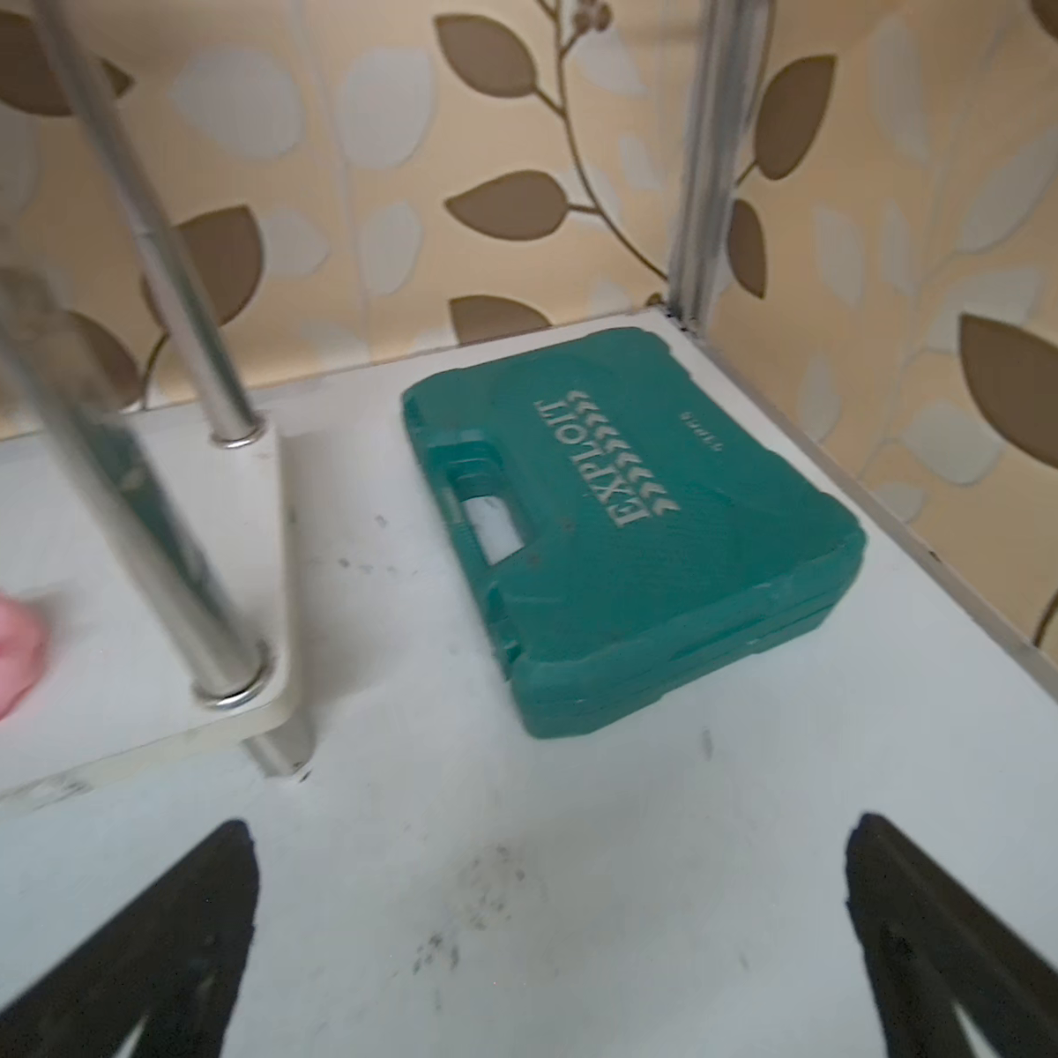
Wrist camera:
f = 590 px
Prompt: The green tool case seen at (688, 556) — how wide is it in reality (millimeters)?
Response: Approx. 182mm

Prompt: How far back from the lens is the green tool case seen at (688, 556) (millimeters)?
Response: Approx. 288mm

